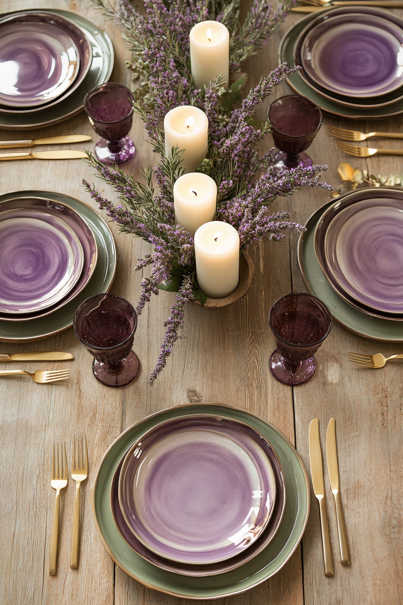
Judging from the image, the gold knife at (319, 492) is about 23.5 cm long.
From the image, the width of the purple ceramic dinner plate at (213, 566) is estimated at 22.5 cm.
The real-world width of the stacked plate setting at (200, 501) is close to 30.8 cm.
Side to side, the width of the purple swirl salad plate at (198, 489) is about 22.5 cm.
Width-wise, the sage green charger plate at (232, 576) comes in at 30.5 cm.
